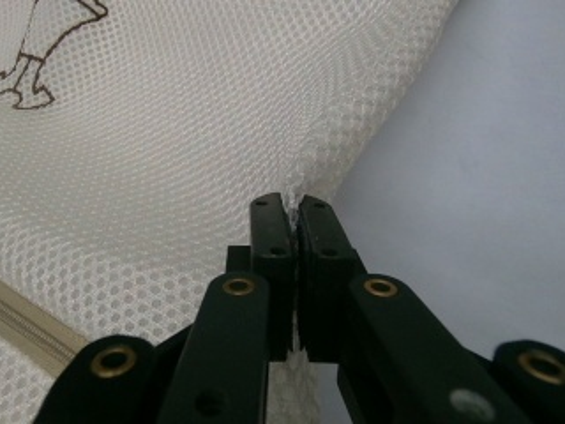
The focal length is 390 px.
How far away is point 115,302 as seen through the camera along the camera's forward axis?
10.8 cm

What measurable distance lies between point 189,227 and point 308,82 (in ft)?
0.252

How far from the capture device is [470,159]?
149mm

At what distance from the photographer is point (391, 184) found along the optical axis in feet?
0.484

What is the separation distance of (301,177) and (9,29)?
0.674 feet

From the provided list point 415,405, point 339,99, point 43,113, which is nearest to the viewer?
point 415,405

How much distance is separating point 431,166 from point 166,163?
106 mm

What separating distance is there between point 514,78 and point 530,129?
27 millimetres

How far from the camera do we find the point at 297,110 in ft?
0.504

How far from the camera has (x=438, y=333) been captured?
59mm

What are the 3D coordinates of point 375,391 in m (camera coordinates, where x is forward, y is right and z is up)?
(0.068, 0.016, -0.031)

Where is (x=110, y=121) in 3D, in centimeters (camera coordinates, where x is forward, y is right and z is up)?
(17.6, -8.2, 4.3)

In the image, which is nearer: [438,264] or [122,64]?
[438,264]

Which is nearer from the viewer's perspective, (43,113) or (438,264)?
(438,264)

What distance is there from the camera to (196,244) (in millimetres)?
127

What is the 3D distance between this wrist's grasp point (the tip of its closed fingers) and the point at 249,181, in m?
0.039

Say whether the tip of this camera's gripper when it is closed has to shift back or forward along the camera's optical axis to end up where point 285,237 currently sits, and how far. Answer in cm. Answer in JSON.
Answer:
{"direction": "back", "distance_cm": 2.9}

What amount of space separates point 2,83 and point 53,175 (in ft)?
0.260

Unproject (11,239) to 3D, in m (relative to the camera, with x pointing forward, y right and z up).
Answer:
(0.136, -0.102, -0.010)

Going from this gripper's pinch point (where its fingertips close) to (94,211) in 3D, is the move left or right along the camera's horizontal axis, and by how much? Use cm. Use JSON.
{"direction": "left", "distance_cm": 7.5}

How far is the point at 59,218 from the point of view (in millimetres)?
143

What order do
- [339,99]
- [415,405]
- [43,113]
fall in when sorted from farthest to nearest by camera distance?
[43,113], [339,99], [415,405]

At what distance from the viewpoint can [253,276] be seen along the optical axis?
7.2 cm

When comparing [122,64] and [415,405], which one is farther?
[122,64]

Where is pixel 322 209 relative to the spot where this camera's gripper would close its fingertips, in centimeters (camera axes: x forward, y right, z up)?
(-1.6, 0.9, 0.7)

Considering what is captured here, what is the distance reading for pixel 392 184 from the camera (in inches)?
5.81

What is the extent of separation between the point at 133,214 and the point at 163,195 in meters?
0.015
